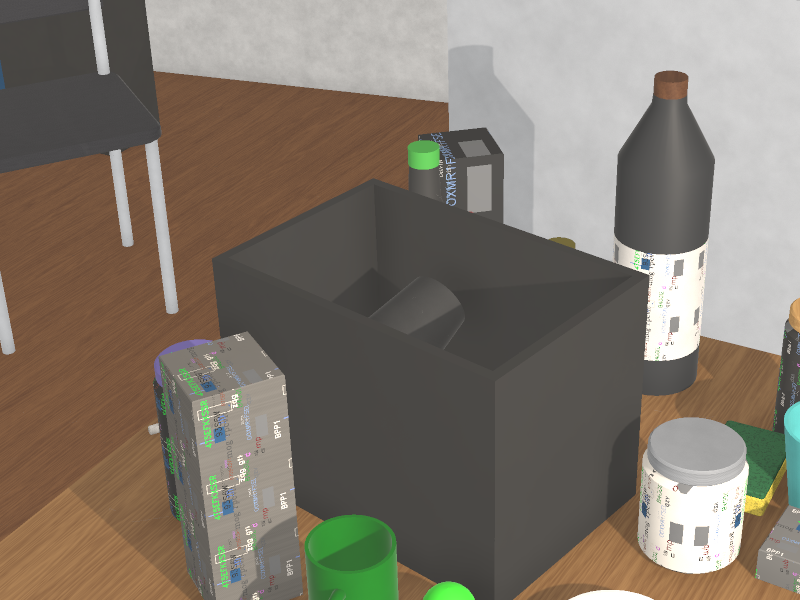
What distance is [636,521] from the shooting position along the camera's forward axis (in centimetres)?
122.9

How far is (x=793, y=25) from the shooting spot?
1.531m

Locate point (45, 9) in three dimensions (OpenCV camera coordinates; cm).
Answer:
(-81.2, -66.5, 329.3)

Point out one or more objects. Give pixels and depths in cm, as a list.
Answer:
- jar [693, 495]: 112.2 cm
- box [233, 469]: 107.2 cm

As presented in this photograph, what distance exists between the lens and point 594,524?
3.996ft

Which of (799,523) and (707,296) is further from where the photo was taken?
(707,296)

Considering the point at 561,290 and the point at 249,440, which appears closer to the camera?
the point at 249,440

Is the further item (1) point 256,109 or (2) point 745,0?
(1) point 256,109

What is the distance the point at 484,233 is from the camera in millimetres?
1245

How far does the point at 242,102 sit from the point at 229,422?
137.76 inches

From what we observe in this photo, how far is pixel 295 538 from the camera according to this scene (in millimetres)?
1130

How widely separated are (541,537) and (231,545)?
0.813ft

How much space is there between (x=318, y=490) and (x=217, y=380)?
8.50 inches

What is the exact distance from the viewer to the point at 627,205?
4.315ft

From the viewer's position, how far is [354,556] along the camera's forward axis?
1.103 metres

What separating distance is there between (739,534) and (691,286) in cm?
26.9

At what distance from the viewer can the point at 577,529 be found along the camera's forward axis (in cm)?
119.7

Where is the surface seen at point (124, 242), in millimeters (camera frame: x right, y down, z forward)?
(-696, -145, 3632)
